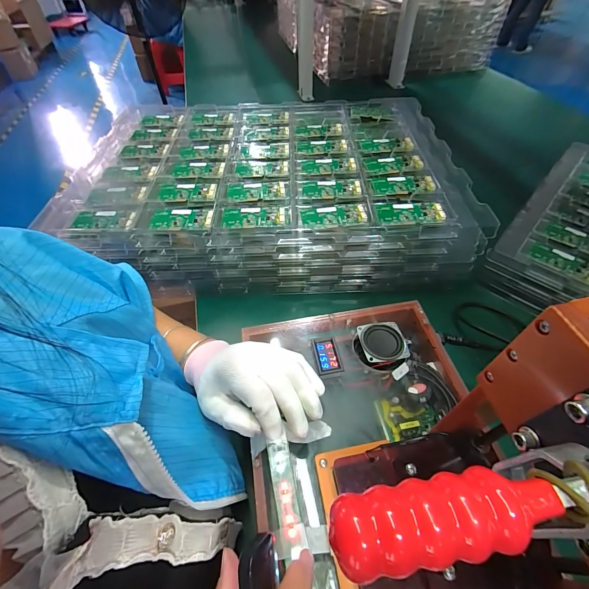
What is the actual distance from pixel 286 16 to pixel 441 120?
3.067ft

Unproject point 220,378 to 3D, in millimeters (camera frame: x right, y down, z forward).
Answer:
(-68, 77, 278)

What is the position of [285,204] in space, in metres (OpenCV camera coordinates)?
(-0.014, -0.142, 0.483)

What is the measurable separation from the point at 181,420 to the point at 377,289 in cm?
37.0

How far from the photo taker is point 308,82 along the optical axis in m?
1.352

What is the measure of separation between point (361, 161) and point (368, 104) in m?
0.234

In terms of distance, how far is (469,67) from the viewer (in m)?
1.229

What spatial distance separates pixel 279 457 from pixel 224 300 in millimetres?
315

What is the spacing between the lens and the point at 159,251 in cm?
44.5

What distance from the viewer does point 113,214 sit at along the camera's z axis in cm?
47.8

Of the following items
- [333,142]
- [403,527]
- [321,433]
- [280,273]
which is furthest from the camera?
[333,142]

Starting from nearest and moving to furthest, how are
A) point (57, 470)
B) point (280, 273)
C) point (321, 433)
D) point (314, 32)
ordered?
point (57, 470) < point (321, 433) < point (280, 273) < point (314, 32)

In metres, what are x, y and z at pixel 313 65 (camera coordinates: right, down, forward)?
(0.078, -0.963, 1.280)

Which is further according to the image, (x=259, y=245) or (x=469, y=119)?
(x=469, y=119)

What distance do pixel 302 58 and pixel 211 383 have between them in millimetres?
1571

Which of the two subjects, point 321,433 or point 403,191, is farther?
point 403,191

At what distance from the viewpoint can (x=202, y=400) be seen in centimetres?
28.2

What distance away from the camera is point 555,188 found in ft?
1.884

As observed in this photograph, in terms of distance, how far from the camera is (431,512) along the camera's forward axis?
0.268ft

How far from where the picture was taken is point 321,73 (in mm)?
1194

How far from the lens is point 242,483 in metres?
0.304

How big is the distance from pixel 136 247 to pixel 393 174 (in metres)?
0.429

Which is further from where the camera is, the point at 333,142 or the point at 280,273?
the point at 333,142
